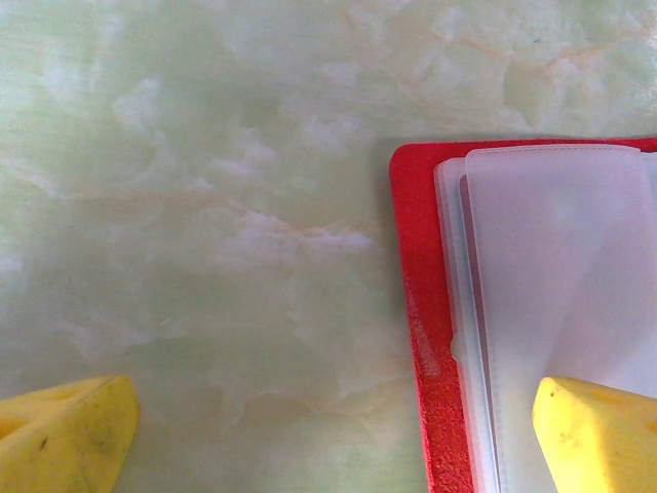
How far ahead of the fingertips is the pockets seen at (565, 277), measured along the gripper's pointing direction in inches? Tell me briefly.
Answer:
Looks like 0.8 inches.
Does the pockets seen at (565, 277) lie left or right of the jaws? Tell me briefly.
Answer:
Right for the pockets seen at (565, 277).
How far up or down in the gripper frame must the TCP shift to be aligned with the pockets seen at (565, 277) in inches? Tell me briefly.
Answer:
You need 0.5 inches up.
